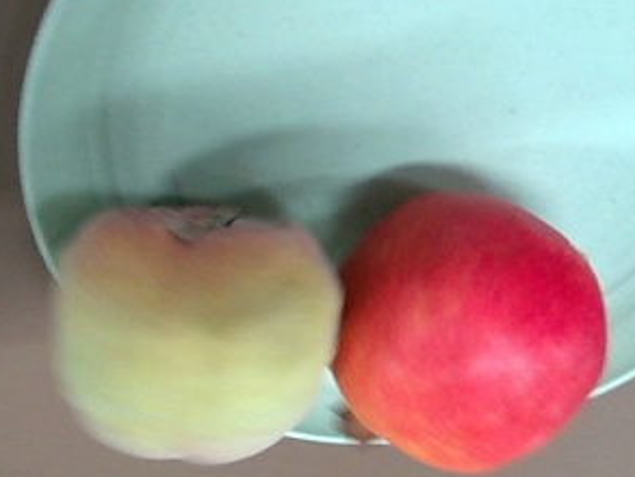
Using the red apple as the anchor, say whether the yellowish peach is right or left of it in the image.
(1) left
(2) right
1

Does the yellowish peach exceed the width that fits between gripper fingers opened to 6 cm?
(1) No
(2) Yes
2

